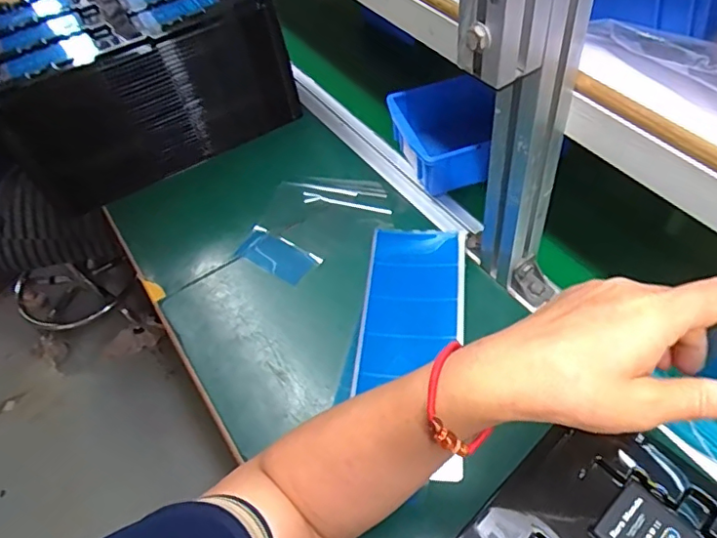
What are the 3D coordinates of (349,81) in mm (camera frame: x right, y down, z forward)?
(-16, -356, 1027)

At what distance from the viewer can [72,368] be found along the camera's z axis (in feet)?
4.771

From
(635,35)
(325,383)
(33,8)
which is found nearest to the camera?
(635,35)

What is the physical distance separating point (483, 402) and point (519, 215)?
0.242 metres

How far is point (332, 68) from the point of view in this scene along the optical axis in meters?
0.997

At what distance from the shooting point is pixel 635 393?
25.5cm

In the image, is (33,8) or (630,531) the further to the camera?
(33,8)

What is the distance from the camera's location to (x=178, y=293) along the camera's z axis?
1.977ft

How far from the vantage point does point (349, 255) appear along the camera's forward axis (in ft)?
1.969

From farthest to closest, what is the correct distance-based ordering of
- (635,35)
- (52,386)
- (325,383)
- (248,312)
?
(52,386), (248,312), (325,383), (635,35)

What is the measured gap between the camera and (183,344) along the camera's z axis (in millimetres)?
563

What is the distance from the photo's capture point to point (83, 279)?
1454mm

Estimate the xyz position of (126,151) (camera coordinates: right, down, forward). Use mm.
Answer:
(-292, -148, 690)

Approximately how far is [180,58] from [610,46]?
0.477m

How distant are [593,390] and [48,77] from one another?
60.4cm

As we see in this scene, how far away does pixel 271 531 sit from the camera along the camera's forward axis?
347 millimetres

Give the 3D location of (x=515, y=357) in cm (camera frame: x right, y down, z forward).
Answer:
(8.0, 4.5, 27.5)

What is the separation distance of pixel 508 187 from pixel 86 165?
513mm

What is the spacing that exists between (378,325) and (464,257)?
0.391 feet

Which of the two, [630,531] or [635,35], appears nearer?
[630,531]

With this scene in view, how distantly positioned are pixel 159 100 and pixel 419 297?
40.2 cm

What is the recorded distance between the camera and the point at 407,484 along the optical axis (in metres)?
0.354
